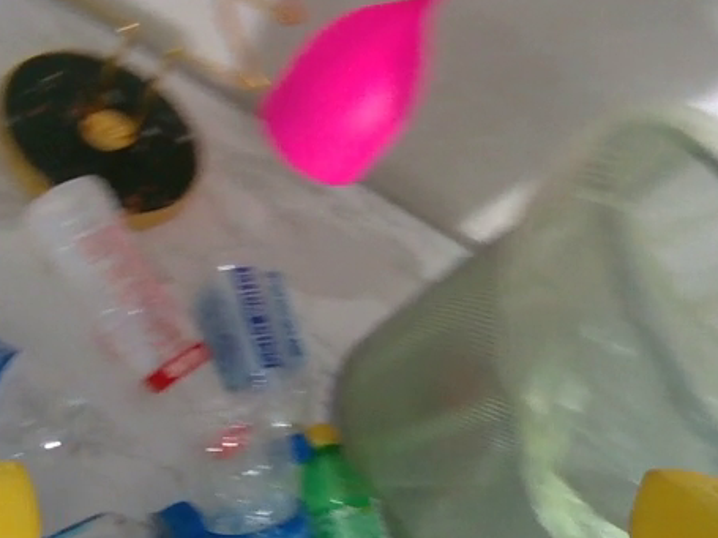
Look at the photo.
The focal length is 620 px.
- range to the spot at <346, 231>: 60.8 cm.
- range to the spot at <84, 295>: 38.1 cm.
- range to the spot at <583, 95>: 57.1 cm.
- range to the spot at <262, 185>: 56.8 cm.
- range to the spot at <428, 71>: 57.0 cm.
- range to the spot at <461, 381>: 36.9 cm.
